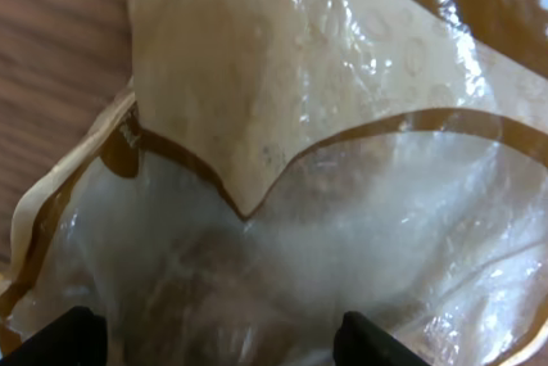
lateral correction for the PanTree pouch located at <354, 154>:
right
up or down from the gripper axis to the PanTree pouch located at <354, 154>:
up
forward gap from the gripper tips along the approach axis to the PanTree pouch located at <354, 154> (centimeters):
2.4
